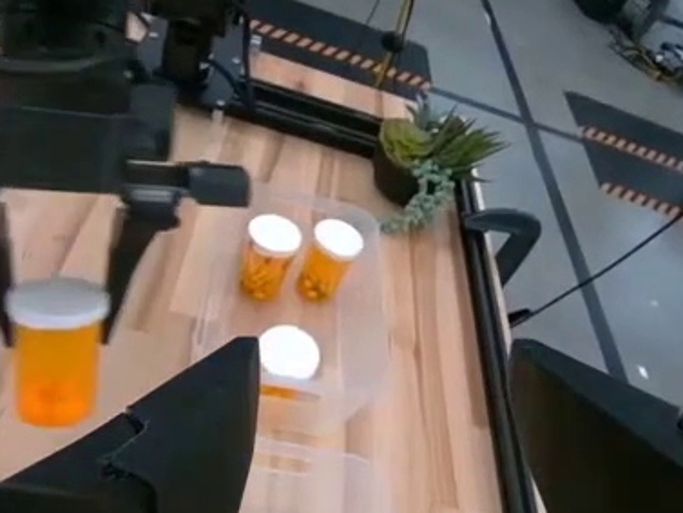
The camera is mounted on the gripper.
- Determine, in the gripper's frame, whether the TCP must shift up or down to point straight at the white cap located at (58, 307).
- down
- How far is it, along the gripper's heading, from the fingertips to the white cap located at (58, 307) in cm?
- approximately 16.4 cm
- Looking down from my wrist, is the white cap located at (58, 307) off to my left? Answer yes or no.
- yes
